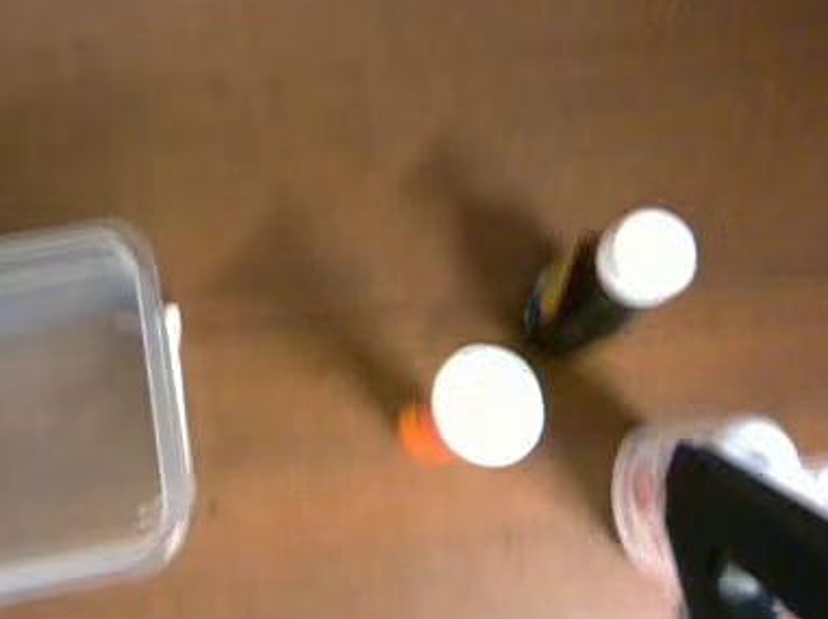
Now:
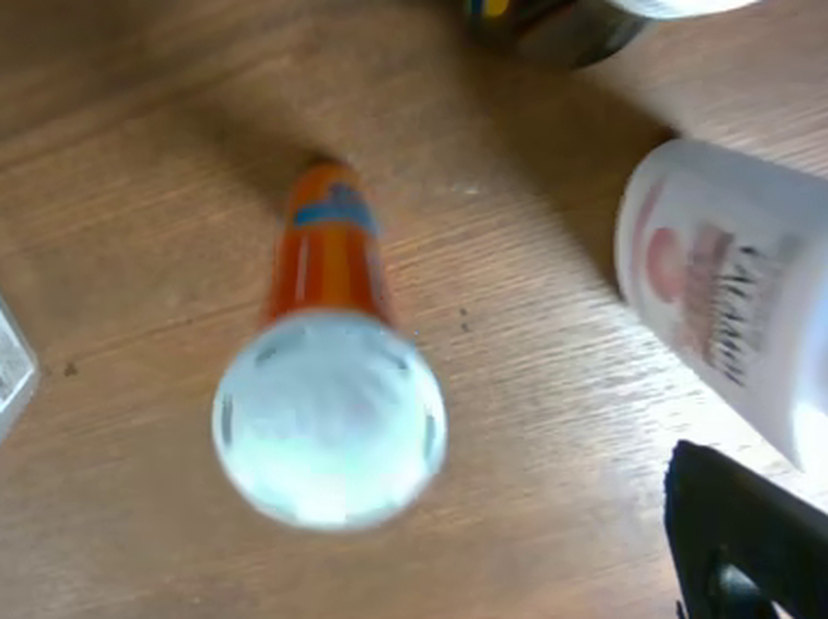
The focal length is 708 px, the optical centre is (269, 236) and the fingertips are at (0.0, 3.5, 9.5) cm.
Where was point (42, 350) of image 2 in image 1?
[200, 488]
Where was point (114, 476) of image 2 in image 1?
[219, 609]
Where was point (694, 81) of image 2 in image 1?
[654, 393]
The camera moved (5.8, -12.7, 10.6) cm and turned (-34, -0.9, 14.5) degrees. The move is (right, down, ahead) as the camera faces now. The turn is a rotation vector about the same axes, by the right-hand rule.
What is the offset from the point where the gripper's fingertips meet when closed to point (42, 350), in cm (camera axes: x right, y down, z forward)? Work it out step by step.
In image 1: (200, 488)
Lens distortion: small
Without the rotation = (200, 488) rotated by (34, 0.9, -14.5) degrees = (223, 66)
Parallax in y = 66 − 350 = -284 px
Pixels from centre = 66 − 236 = -170 px
Depth = (focal length × move down − pixels from centre × move ahead) / parallax = (708 × (-12.7) − (-170) × 10.6) / (-284) = (-8991.6 − (-1802)) / (-284) = -7189.6 / (-284) = 25.3 cm
Right of the camera = (x − centre x) × depth / focal length = (42 − 269) × 25.3 / 708 = -8.1 cm
Down from the camera = (y − centre y) × depth / focal length = (350 − 236) × 25.3 / 708 = 4.1 cm
From the fingertips = (right, down, depth) − fingertips = (-8.1, 4.1, 25.3) − (0.0, 3.5, 9.5) = (-8.1, 0.6, 15.8) cm
Is that point where the fingertips would close? no
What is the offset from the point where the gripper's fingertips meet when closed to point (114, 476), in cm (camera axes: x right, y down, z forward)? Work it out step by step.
In image 1: (219, 609)
Lens distortion: small
Without the rotation = (219, 609) rotated by (34, 0.9, -14.5) degrees = (269, 162)
Parallax in y = 162 − 476 = -314 px
Pixels from centre = 162 − 236 = -74 px
Depth = (focal length × move down − pixels from centre × move ahead) / parallax = (708 × (-12.7) − (-74) × 10.6) / (-314) = (-8991.6 − (-784.4)) / (-314) = -8207.2 / (-314) = 26.1 cm
Right of the camera = (x − centre x) × depth / focal length = (114 − 269) × 26.1 / 708 = -5.7 cm
Down from the camera = (y − centre y) × depth / focal length = (476 − 236) × 26.1 / 708 = 8.8 cm
From the fingertips = (right, down, depth) − fingertips = (-5.7, 8.8, 26.1) − (0.0, 3.5, 9.5) = (-5.7, 5.3, 16.6) cm
Is that point where the fingertips would close? no
